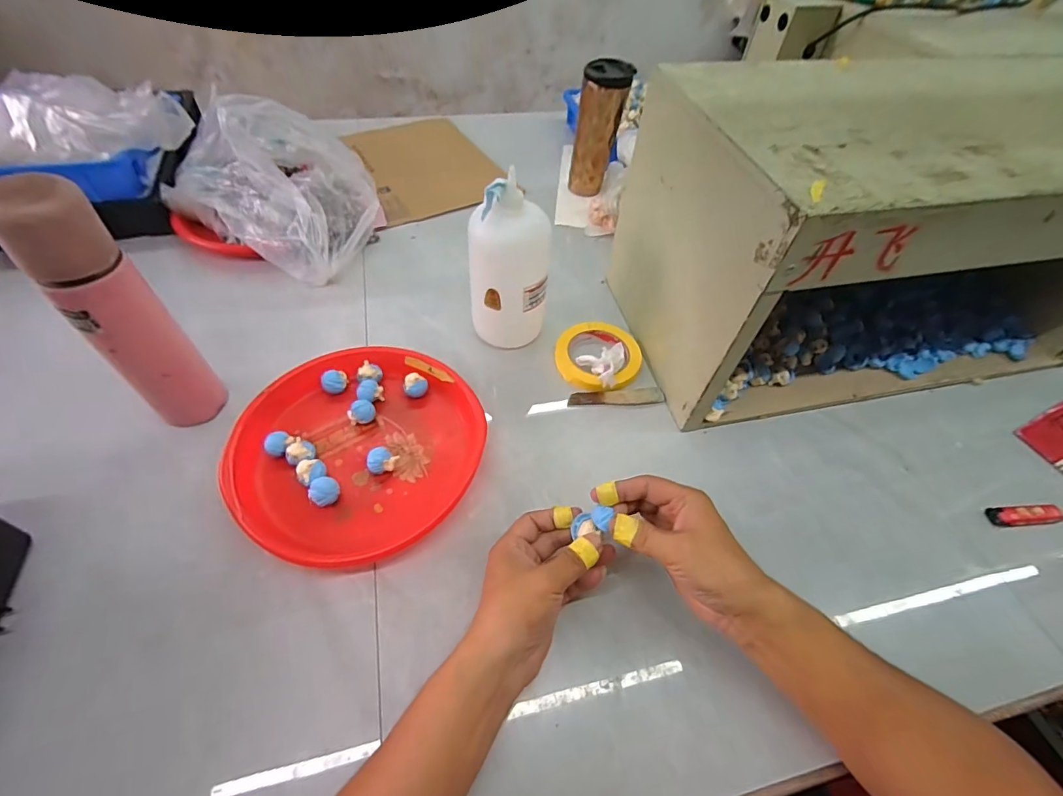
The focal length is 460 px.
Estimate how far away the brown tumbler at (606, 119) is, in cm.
77.7
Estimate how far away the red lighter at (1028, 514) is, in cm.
49.7
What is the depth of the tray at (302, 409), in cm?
49.8
